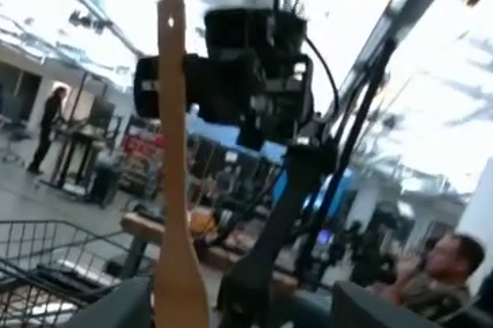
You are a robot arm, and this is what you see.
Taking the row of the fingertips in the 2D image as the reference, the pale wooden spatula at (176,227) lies above it.
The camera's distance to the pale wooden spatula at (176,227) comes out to 39 centimeters.
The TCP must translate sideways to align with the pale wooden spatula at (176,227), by 3 centimeters to the left.
